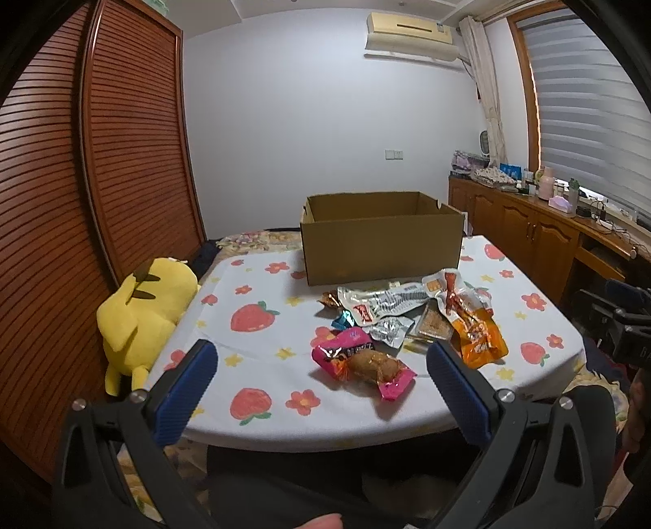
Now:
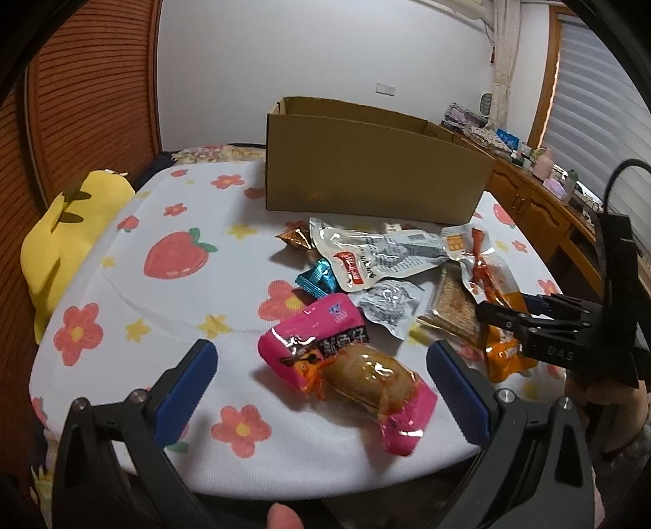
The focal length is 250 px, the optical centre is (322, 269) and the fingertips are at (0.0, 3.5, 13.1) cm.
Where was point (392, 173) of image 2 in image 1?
[387, 248]
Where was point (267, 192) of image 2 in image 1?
[308, 274]
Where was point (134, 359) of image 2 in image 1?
[234, 375]
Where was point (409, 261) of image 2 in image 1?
[403, 304]
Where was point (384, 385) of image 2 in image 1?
[379, 365]
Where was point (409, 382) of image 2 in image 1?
[395, 364]
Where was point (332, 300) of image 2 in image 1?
[351, 330]
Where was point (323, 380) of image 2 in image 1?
[347, 368]
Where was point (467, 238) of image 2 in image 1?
[442, 280]
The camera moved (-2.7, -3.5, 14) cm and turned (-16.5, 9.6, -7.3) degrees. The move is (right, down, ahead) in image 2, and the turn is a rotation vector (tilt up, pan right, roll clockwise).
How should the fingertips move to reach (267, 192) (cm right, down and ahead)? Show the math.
Match in image 1: (308, 274)
Lens distortion: small
With the camera's turn undone = (308, 274) rotated by (16.5, -9.6, 7.3) degrees = (268, 195)
Disparity in y = 195 − 192 = 3 px, too small to triangulate
Depth by eye ≈ 28.2 cm
Right of the camera ≈ -6.5 cm
Down from the camera ≈ -9.2 cm
From the fingertips = (right, down, depth) − fingertips = (-6.5, -9.2, 28.2) − (0.0, 3.5, 13.1) = (-6.5, -12.7, 15.1) cm
If I closed now, would that point be between the fingertips? no
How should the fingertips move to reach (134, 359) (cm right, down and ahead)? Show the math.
Match in image 1: (234, 375)
Lens distortion: too large to triangulate
Depth by eye ≈ 14.0 cm
Right of the camera ≈ -14.1 cm
Down from the camera ≈ 6.8 cm
From the fingertips = (right, down, depth) − fingertips = (-14.1, 6.8, 14.0) − (0.0, 3.5, 13.1) = (-14.1, 3.3, 0.9) cm
If I closed now, would that point be between the fingertips? no
